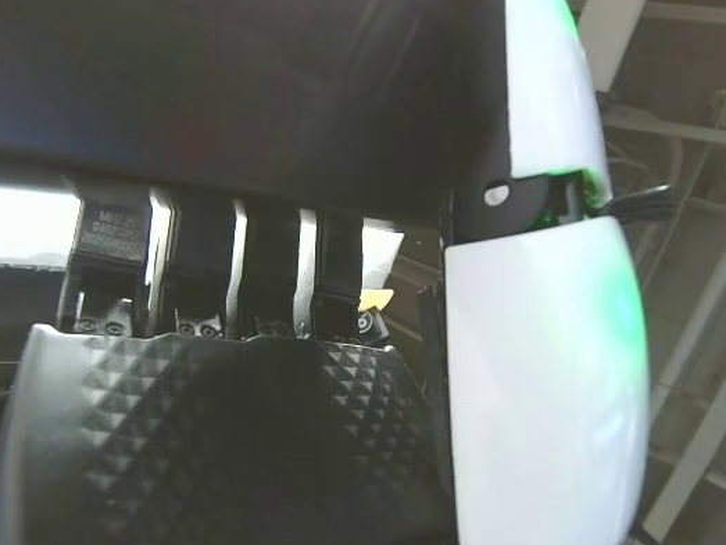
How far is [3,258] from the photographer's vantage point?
376 millimetres

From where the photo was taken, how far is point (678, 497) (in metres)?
2.05

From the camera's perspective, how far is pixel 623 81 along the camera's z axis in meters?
2.07

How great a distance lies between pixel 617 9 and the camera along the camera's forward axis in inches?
69.07

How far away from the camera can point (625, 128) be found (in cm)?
205.4

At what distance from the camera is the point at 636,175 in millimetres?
2074

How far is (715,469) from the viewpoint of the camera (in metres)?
2.12
